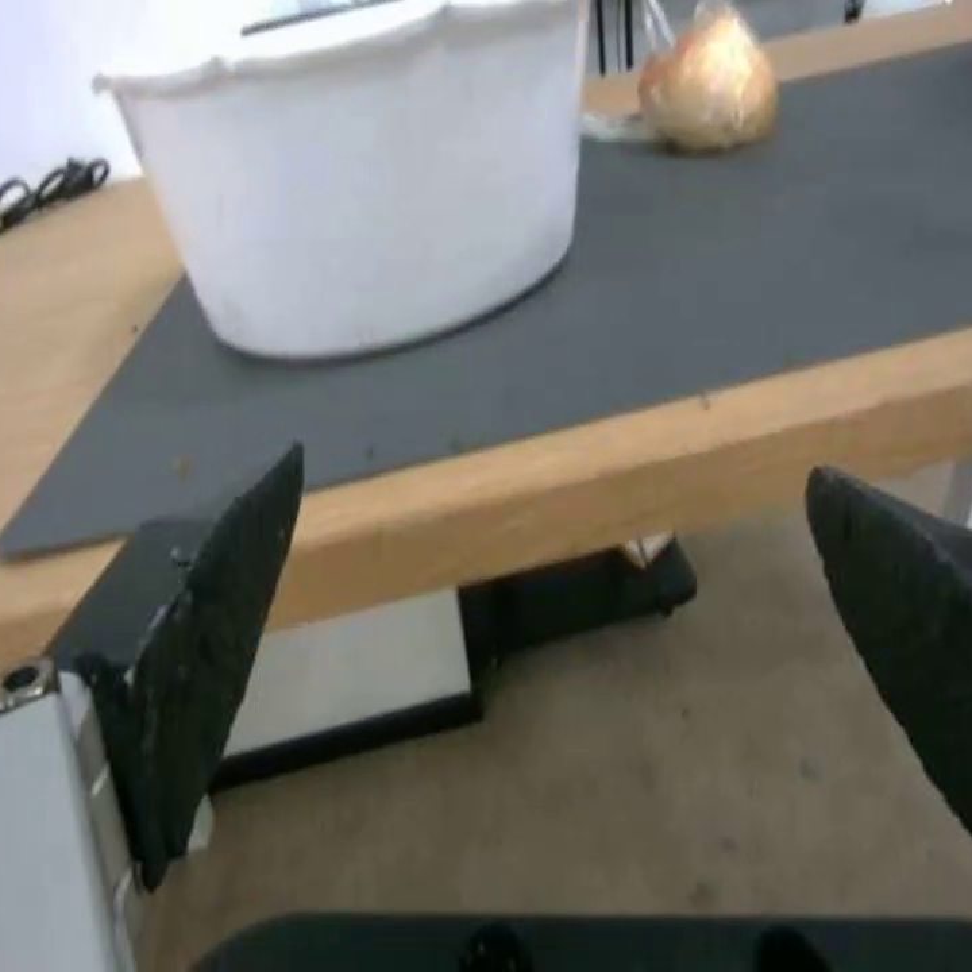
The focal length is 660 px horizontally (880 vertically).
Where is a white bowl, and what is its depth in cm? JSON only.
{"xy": [365, 170], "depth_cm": 23.0}
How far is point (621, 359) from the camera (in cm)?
23.9
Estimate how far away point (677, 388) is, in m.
0.221
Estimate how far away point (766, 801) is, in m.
0.978
